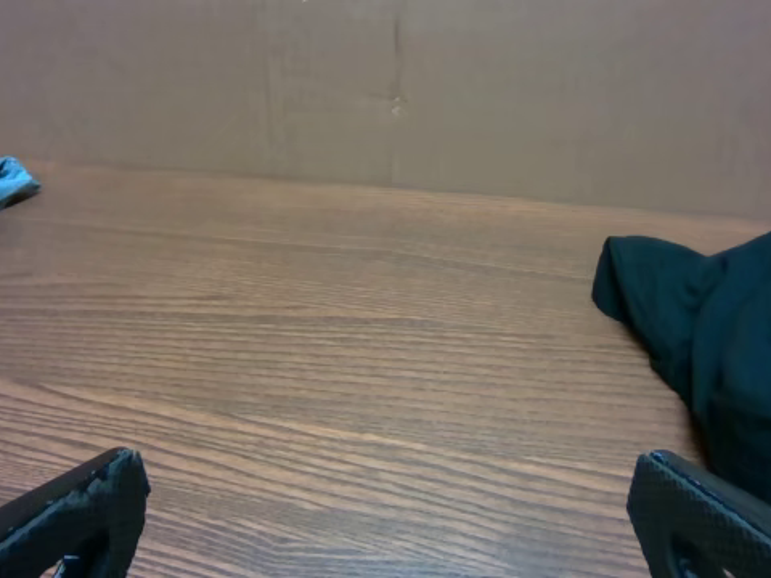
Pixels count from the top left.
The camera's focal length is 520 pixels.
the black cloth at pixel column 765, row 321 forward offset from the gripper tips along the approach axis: 20.7 cm
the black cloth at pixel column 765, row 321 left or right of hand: Right
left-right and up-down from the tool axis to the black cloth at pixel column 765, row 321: Right by 22.9 cm, down by 7.9 cm
